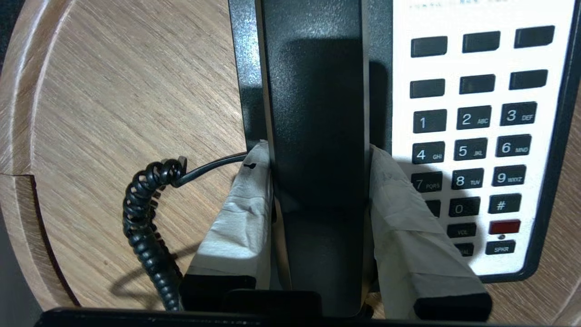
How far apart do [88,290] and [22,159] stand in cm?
10.0

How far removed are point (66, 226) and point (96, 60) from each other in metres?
0.115

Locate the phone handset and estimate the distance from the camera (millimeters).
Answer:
(317, 136), 122 millimeters

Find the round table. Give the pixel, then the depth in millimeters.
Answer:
(114, 100), 189 millimeters

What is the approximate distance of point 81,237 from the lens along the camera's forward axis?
203 millimetres

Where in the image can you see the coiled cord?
[148,217]

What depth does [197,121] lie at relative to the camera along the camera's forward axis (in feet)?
0.633

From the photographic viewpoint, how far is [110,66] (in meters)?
0.185

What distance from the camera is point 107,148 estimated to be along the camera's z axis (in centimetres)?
19.5

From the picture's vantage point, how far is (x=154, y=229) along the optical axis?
0.656 feet

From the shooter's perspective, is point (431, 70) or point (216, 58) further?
point (216, 58)

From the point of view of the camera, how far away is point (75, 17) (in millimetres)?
177

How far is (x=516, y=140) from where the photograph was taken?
0.148 metres

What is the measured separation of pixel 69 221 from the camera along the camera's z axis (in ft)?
0.660

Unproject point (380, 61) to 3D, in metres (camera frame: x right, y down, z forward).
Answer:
(0.045, -0.055, 0.151)

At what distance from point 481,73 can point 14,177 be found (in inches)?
11.22

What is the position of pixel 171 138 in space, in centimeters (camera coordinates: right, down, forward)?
(-8.0, -2.0, 19.5)

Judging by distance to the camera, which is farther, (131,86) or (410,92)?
(131,86)

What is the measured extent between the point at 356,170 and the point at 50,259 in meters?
0.222
